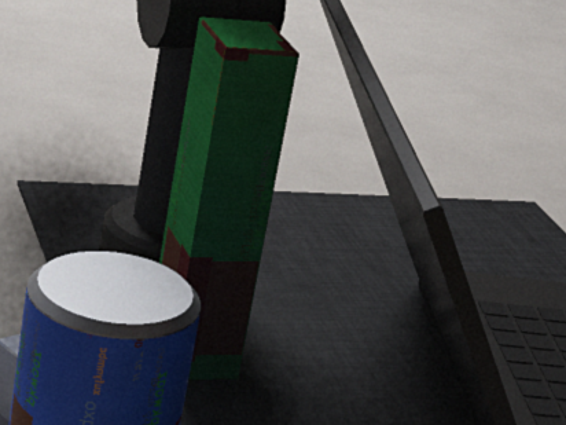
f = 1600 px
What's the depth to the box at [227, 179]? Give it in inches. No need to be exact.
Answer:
31
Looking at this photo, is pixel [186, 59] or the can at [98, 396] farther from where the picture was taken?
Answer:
pixel [186, 59]
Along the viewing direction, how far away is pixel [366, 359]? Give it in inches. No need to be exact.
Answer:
35
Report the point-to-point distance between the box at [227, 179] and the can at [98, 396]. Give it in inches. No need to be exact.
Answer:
7
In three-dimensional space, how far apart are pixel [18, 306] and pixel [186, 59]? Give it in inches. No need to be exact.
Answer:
6
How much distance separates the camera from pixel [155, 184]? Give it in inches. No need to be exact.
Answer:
36
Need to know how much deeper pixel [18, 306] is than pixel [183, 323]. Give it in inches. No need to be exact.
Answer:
9
